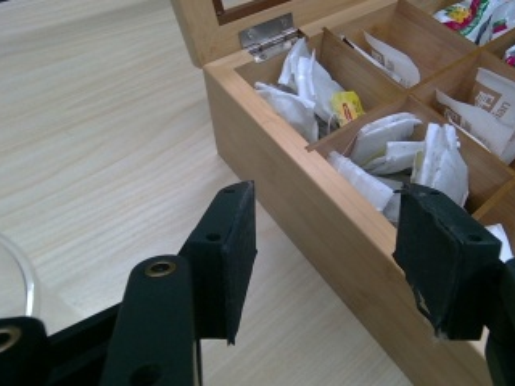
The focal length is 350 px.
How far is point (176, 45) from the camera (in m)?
0.32
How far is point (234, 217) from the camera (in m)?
0.08
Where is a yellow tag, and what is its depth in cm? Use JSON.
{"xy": [345, 100], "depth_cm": 19.9}
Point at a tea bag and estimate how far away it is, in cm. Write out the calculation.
Location: (293, 106)
Edges: (282, 116), (300, 97)
Span in the image = sqrt((300 - 282)^2 + (116 - 97)^2) = 26 px
Actual span ≈ 1.3 cm
Distance from the camera = focal length * actual span / span in the image = 350 * 1.3 / 26 = 17.5 cm
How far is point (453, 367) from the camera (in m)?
0.14
